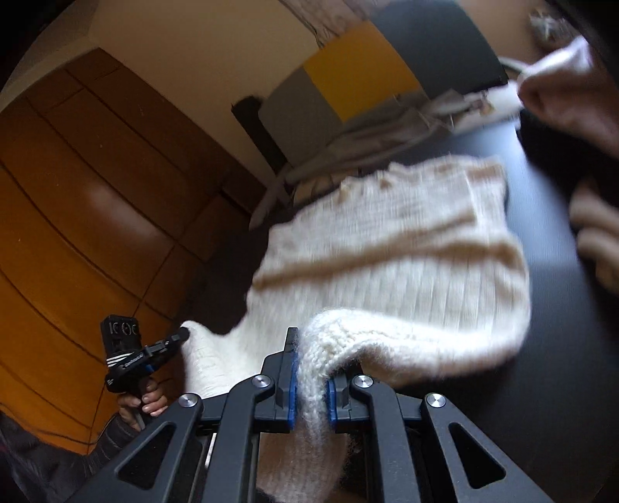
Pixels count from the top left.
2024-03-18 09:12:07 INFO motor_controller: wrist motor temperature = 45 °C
[request] Measure the straight-line distance from the spot at [319, 173] to the spot at [297, 274]. Use centimeters. Digits only.
[reply] 63.2
[request] Report the depth value at the spot at [337, 365]. Use centimeters. Digits only.
[reply] 9.1
[request] In this picture, how far from the camera is the spot at [387, 247] in centimeters? Digits only.
[reply] 26.1
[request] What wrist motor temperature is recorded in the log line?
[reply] 45 °C
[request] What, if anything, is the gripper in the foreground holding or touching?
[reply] A cream-coloured knitted fabric item
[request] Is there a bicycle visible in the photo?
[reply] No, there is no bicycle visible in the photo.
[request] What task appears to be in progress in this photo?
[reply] Folding or arranging a knitted garment
